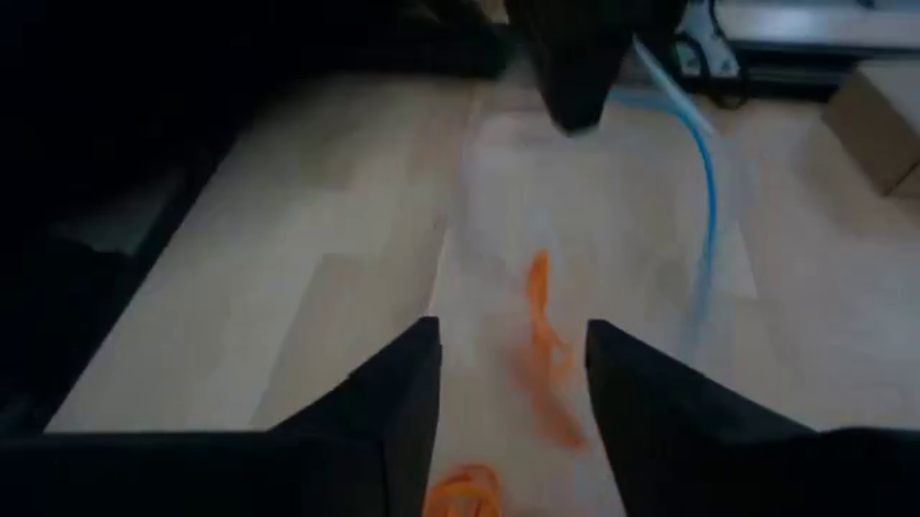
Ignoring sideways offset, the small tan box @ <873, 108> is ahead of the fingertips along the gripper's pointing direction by twenty-nine centimetres.
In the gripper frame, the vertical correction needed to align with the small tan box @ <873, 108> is four centimetres up.
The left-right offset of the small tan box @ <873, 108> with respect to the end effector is thirty-one centimetres right.
